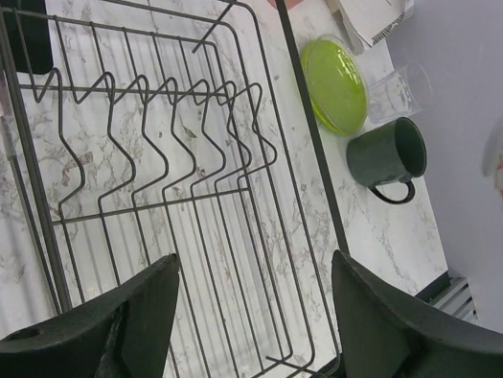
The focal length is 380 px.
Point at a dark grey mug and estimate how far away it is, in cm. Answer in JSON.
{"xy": [388, 154], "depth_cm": 52.7}
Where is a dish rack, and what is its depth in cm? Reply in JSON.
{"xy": [149, 140], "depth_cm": 37.4}
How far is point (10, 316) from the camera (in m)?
0.28
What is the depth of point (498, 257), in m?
0.73
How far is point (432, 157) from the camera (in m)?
0.78
